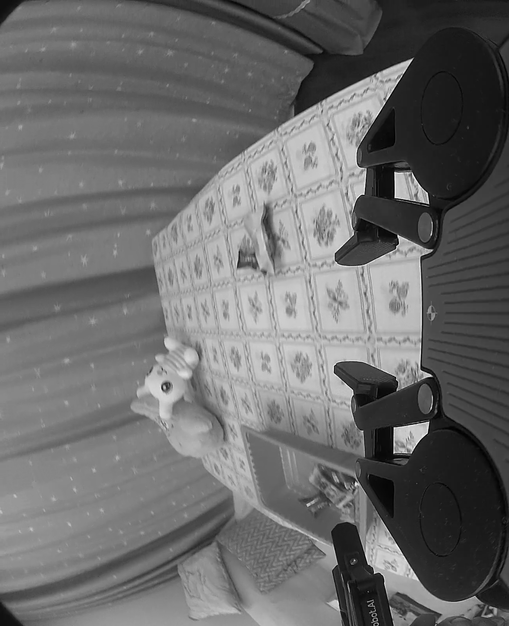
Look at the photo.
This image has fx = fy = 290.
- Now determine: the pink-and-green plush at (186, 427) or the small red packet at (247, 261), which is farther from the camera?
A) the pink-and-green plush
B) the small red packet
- A
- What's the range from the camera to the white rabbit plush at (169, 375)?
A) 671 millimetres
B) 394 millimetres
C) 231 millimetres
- A
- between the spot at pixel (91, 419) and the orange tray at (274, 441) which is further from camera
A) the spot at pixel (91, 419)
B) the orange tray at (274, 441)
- A
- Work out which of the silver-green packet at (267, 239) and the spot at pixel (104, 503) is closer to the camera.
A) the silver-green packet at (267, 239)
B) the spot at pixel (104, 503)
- A
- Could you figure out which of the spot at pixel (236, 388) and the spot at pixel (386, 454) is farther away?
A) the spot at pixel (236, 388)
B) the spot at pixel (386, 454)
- A
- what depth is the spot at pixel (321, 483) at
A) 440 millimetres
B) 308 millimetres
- A
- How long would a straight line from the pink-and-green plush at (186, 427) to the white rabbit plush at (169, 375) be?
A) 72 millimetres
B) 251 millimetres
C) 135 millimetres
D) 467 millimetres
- C
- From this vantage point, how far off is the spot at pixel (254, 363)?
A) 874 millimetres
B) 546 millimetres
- B
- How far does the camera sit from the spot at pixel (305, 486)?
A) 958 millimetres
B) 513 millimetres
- B
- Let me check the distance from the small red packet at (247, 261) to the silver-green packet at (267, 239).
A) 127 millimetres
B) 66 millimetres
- B
